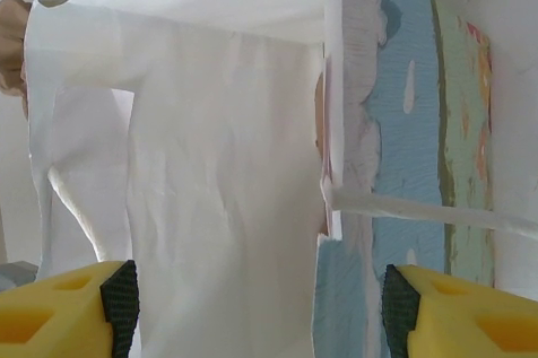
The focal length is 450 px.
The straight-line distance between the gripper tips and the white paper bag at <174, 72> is 15.1 cm.
